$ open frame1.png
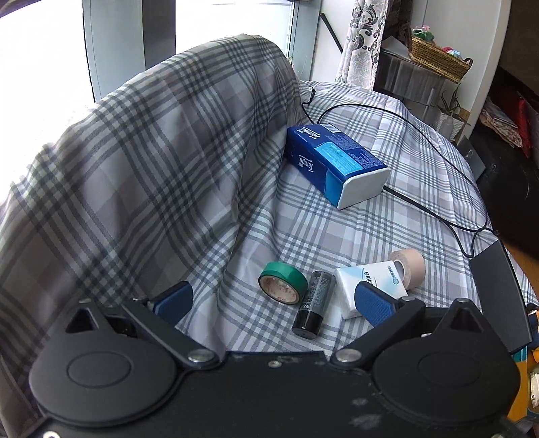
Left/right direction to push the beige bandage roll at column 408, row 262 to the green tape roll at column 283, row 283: left.
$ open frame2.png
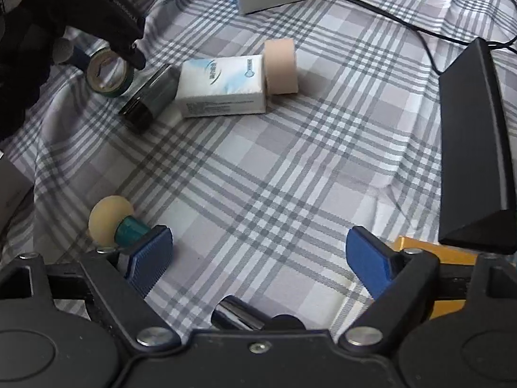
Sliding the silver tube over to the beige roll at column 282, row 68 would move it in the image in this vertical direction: up.
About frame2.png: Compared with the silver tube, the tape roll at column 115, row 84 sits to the left in the photo.
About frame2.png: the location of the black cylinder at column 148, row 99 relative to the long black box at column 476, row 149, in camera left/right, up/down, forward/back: 9.7 in to the left, 1.8 in up and 3.5 in forward
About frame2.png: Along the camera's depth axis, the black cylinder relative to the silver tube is farther.
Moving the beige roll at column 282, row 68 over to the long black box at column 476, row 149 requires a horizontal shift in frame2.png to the right.
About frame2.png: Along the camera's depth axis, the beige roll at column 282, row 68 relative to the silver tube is farther.
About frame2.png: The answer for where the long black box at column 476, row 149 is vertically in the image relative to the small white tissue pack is down.
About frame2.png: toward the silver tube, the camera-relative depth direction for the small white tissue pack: closer
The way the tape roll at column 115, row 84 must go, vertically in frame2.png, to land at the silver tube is down.
